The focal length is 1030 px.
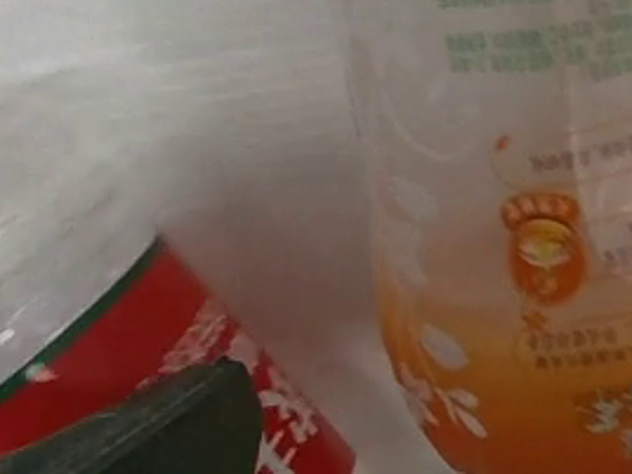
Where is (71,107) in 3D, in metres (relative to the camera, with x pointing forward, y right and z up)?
(0.198, -0.042, 0.023)

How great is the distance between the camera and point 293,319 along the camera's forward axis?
208 mm

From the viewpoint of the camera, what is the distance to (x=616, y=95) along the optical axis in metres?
0.127

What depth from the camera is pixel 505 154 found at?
13.1cm

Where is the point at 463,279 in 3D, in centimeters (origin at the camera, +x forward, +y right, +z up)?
(14.0, 2.0, -0.6)

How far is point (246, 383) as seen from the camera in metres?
0.151

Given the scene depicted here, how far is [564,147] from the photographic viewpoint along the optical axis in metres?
0.129

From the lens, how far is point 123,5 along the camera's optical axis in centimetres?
19.2

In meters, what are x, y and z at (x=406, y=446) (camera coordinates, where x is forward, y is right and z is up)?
(0.216, 0.019, -0.044)

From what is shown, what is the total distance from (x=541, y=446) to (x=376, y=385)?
0.072 m

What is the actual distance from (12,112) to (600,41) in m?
0.114

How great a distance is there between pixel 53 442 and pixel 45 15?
99 mm

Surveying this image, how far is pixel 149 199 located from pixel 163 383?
0.221ft

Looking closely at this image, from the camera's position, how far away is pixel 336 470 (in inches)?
6.68

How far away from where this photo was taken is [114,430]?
119 millimetres

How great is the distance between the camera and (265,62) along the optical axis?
19.3 centimetres
